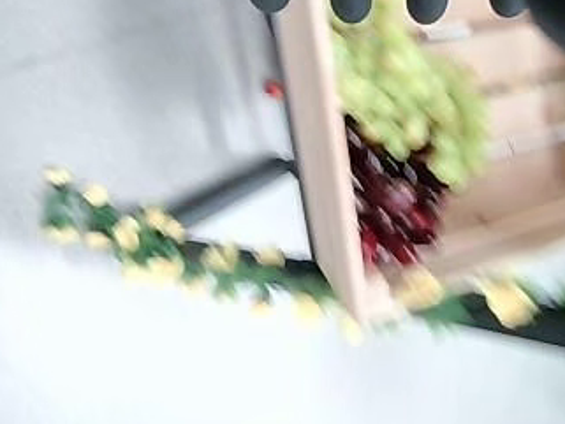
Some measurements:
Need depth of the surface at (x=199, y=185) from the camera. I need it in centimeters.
About 91 centimeters
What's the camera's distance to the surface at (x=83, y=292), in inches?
About 32 inches
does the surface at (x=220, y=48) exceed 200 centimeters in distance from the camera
Nope
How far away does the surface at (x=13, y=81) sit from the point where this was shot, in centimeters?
About 76 centimeters
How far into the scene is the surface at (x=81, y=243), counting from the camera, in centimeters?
About 81 centimeters
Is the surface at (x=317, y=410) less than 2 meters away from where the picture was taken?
Yep
